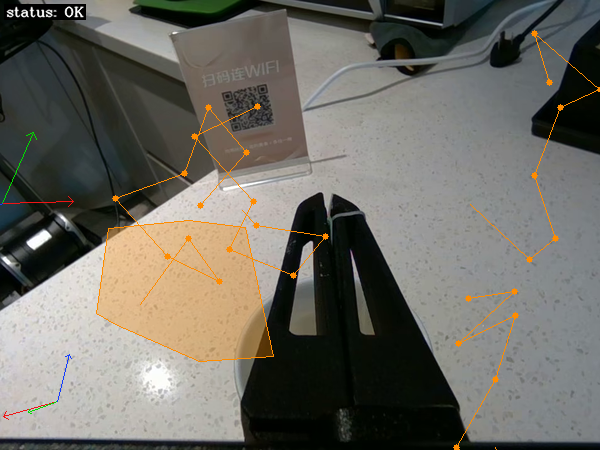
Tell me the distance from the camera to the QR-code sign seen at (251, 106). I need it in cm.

37.2 centimetres

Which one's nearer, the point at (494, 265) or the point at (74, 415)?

the point at (74, 415)

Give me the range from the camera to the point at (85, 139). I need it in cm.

143.6 centimetres

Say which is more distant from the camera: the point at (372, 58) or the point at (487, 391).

the point at (372, 58)

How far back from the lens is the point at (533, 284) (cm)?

29.7 centimetres

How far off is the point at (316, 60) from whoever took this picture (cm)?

58.6 centimetres

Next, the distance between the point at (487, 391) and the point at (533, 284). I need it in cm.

9.4 centimetres

